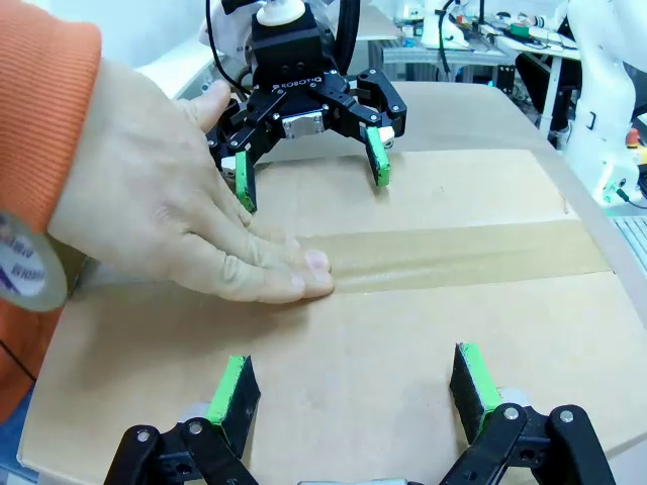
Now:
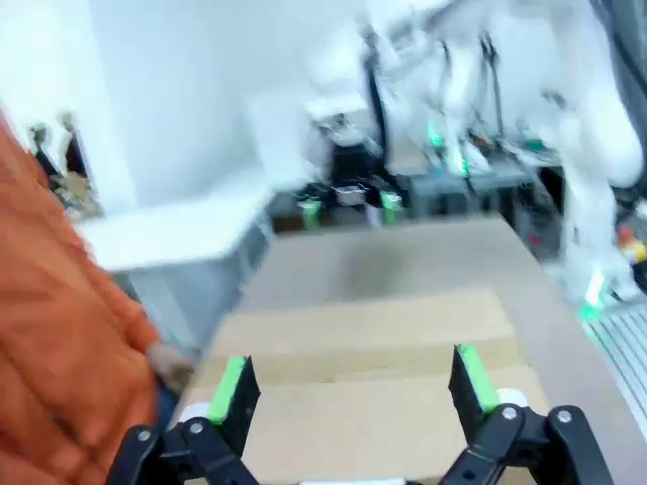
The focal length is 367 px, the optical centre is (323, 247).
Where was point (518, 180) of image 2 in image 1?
[496, 60]
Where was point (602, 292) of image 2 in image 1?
[606, 189]
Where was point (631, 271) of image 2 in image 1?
[638, 173]
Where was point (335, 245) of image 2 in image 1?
hidden
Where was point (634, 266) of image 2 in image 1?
[639, 168]
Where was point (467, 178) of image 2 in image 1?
[442, 50]
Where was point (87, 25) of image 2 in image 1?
out of view
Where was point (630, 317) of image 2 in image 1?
[637, 227]
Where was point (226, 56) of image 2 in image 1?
out of view
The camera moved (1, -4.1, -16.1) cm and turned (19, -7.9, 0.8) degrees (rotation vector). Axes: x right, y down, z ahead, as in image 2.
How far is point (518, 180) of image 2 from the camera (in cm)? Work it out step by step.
In image 1: (496, 60)
Lens distortion: too large to triangulate
Estimated depth ~ 153.3 cm
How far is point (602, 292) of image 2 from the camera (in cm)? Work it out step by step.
In image 1: (606, 189)
Lens distortion: too large to triangulate
Estimated depth ~ 63.3 cm
